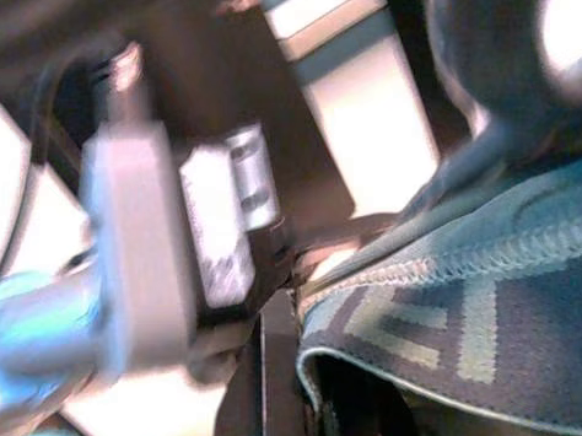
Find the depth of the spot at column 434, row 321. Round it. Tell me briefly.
From the viewpoint of this photo, the spot at column 434, row 321 is 3in away.
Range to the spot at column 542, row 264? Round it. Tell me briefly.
The spot at column 542, row 264 has a depth from the camera of 3in.
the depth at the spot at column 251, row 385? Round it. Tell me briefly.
From the lens, the spot at column 251, row 385 is about 3in away.
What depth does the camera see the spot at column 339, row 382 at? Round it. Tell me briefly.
The camera is separated from the spot at column 339, row 382 by 3in.
